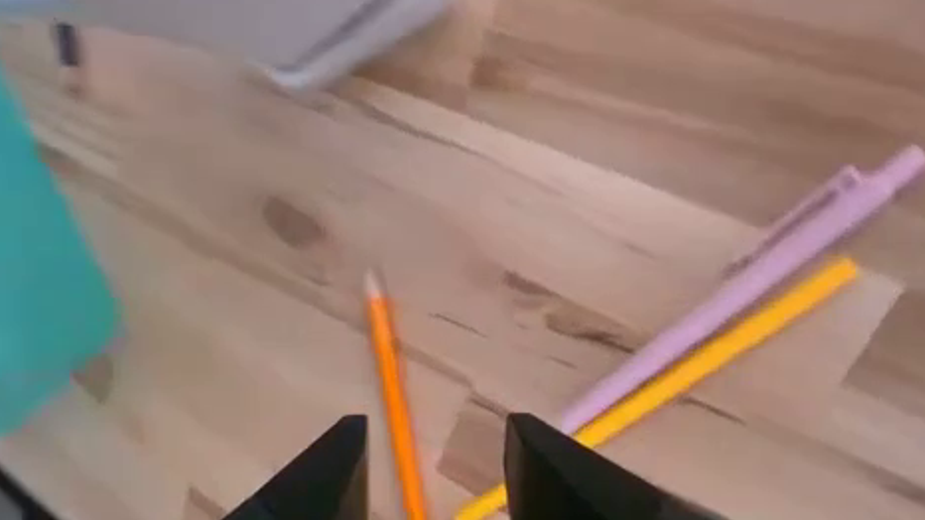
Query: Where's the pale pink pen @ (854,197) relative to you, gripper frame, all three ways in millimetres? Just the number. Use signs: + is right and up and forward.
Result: (119, 28, 81)
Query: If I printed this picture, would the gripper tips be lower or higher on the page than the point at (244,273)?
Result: lower
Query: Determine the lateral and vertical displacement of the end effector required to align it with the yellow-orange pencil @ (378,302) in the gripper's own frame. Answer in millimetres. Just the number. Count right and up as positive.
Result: (-12, -25)
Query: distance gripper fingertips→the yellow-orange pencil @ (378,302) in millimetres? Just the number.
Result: 152
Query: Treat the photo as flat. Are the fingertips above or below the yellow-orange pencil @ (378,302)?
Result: below
